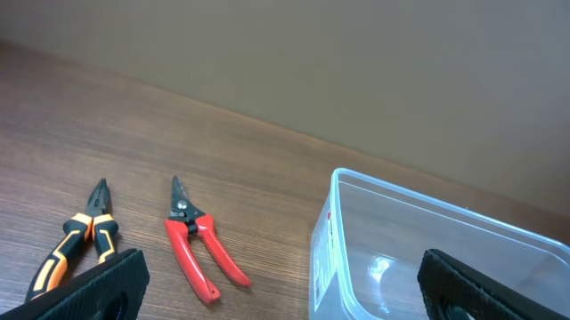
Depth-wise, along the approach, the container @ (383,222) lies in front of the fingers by 8 inches.
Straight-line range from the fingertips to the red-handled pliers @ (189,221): 9 inches.
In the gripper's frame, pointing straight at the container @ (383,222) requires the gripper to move down.
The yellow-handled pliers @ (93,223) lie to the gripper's left.
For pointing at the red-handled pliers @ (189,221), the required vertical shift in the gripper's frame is down.
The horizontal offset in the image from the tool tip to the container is 5 inches to the right.
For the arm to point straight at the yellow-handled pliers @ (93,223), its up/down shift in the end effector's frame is 4 inches down.
